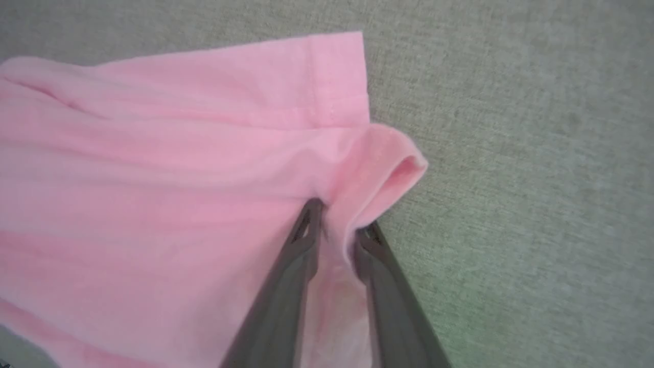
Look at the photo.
### Estimate depth: the garment at (168, 168).
About 9.5 centimeters.

### The point at (450, 230) — depth?
About 9.2 centimeters.

### distance from camera to the point at (301, 127)?
About 9.3 centimeters.

### Based on this photo, what's the distance between the point at (221, 232) and the garment at (168, 168)?
About 3.1 centimeters.

### depth from camera for the point at (423, 179)
About 9.3 centimeters.

### Compute the depth of the point at (371, 235) in camera coordinates.
About 8.2 centimeters.

